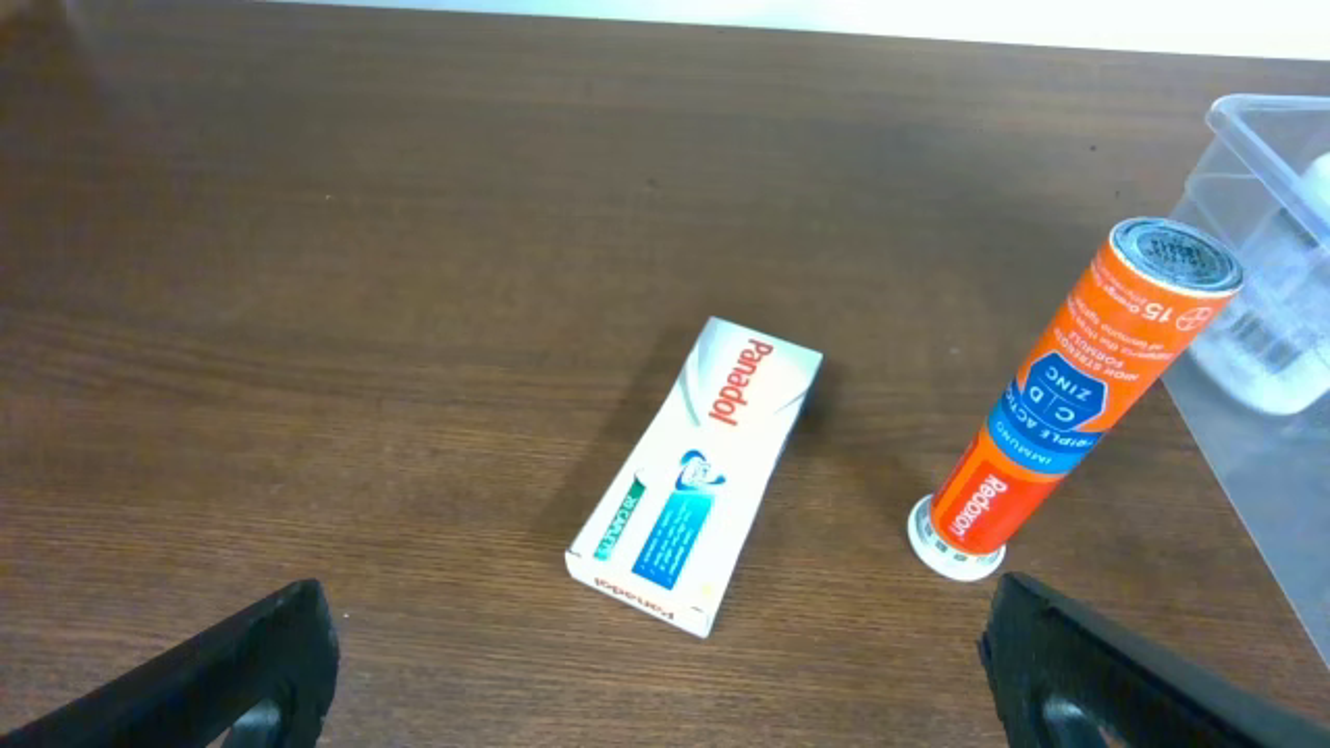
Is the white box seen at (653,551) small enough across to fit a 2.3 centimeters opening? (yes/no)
no
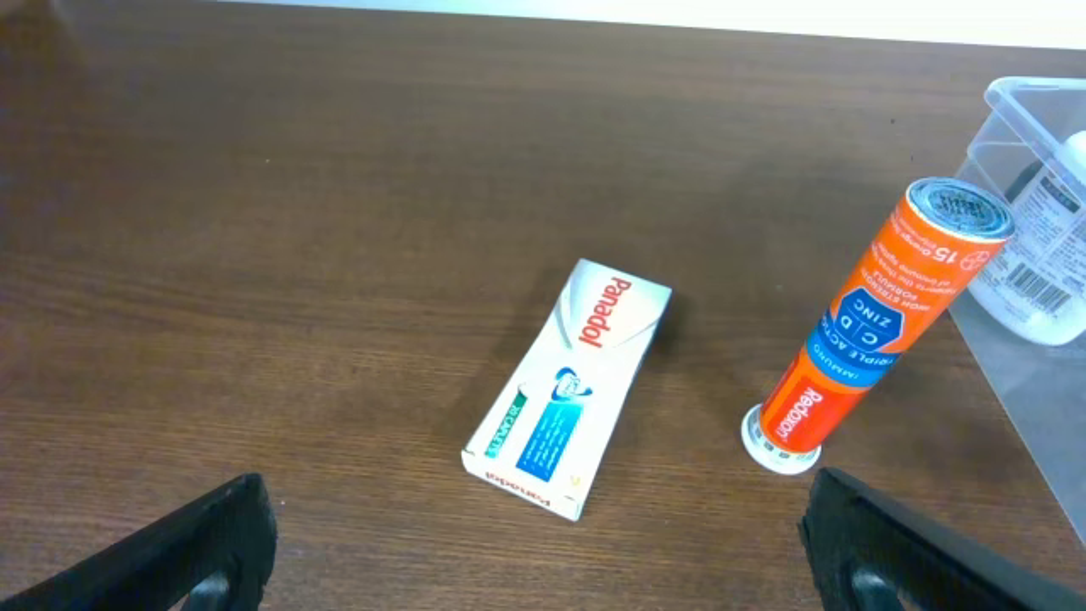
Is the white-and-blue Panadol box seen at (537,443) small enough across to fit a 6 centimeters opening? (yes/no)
yes
